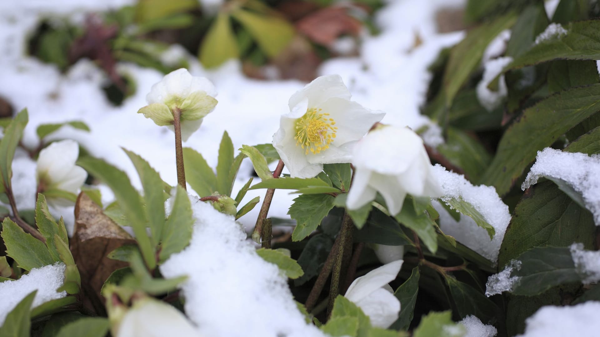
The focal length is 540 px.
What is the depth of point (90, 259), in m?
0.338
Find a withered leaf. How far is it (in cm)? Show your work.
Location: (96, 249)
Edge pixels: (85, 193), (98, 314)
Apparent span = √((98 − 85)² + (314 − 193)²) = 122 px
Actual span ≈ 7.6 cm
Depth = focal length × actual span ÷ apparent span = 540 × 7.6 ÷ 122 = 33.6 cm
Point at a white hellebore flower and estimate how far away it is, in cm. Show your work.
Location: (321, 126)
Edge pixels: (286, 166), (351, 95)
Apparent span = √((351 − 286)² + (166 − 95)²) = 96 px
Actual span ≈ 6.4 cm
Depth = focal length × actual span ÷ apparent span = 540 × 6.4 ÷ 96 = 36.0 cm
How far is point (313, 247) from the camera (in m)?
0.399
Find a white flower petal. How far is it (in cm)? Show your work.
Location: (155, 321)
Edge pixels: (121, 321), (198, 331)
Apparent span = √((198 − 121)² + (331 − 321)²) = 78 px
Actual span ≈ 3.8 cm
Depth = focal length × actual span ÷ apparent span = 540 × 3.8 ÷ 78 = 26.3 cm
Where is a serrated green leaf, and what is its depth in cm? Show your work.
Location: (124, 202)
Edge pixels: (94, 158), (155, 266)
Apparent span = √((155 − 94)² + (266 − 158)²) = 124 px
Actual span ≈ 6.5 cm
Depth = focal length × actual span ÷ apparent span = 540 × 6.5 ÷ 124 = 28.3 cm
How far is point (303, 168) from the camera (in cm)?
36.0
